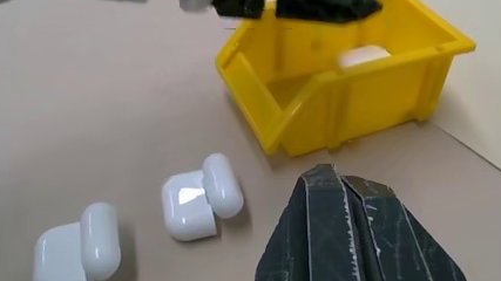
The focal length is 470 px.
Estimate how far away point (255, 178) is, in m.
0.344
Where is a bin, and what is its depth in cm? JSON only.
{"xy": [304, 103], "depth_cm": 32.4}
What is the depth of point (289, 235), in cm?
7.0
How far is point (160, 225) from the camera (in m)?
0.310
